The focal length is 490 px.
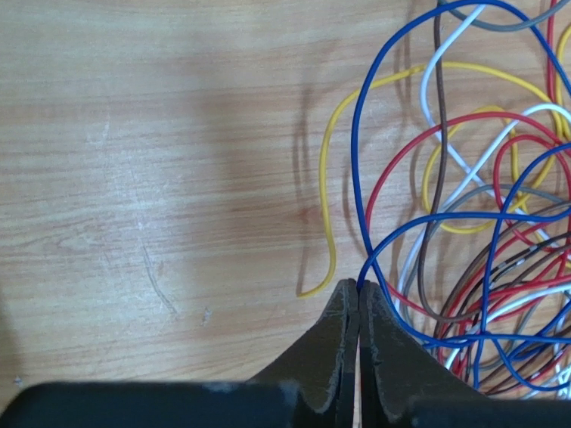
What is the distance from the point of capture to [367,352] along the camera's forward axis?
8.8 centimetres

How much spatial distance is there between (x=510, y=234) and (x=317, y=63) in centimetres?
9.7

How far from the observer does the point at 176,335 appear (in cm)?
17.9

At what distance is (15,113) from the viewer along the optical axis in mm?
153

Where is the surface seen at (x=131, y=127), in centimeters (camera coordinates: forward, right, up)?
(15.7, -4.5, 2.6)

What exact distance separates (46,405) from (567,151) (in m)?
0.18

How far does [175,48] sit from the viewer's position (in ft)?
0.50

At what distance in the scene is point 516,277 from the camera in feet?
0.60

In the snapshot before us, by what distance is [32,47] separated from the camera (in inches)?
5.84

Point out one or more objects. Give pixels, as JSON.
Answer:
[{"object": "cables", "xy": [530, 250]}]

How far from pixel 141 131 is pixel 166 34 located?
0.03m

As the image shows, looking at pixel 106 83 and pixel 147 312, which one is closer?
pixel 106 83

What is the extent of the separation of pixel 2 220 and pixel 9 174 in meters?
0.01

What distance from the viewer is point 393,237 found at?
173 mm

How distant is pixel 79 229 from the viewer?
6.47 inches

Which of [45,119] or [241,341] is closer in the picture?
[45,119]

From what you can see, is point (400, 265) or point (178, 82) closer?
point (178, 82)

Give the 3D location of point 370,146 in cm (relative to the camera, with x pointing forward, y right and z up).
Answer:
(16.5, 2.9, 2.3)
